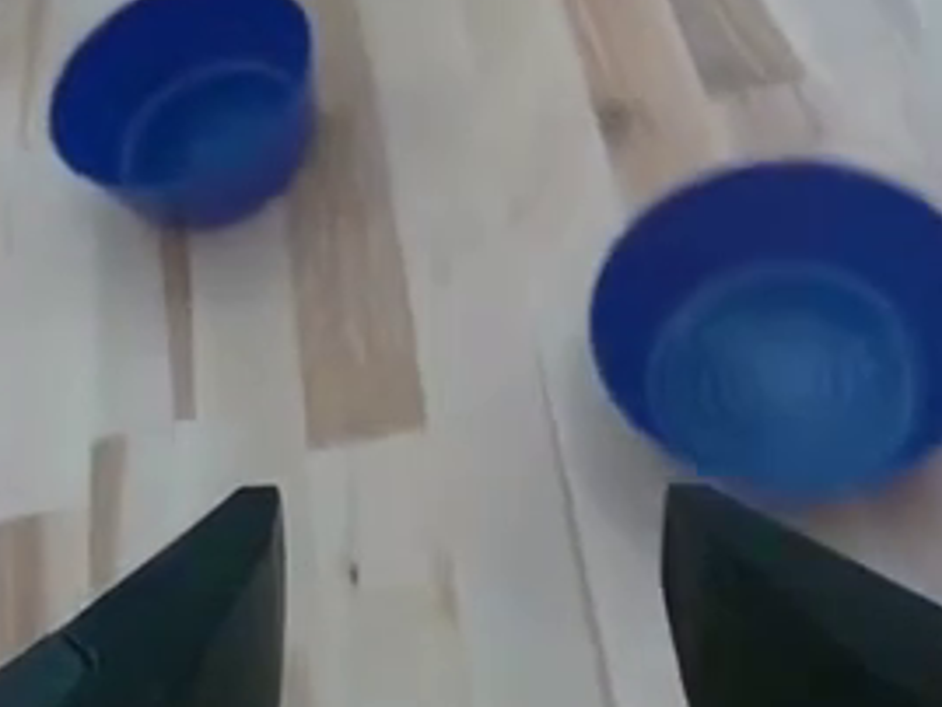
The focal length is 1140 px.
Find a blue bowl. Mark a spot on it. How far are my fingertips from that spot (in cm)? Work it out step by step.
Where the fingertips would meet: at (475, 523), depth ~ 10.9 cm
Blue bowl: at (793, 320), depth ~ 38.5 cm
Forward = object depth - fingertip depth = 38.5 - 10.9 = 27.6 cm
Right of the fingertips ~ 13.5 cm
Down from the fingertips ~ -2.2 cm
Straight-line distance = sqrt(forward**2 + right**2 + down**2) = sqrt(27.6**2 + 13.5**2 + (-2.2)**2) = 30.8 cm
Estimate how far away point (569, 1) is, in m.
0.493
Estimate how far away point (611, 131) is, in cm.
45.1
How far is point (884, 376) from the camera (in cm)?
36.6
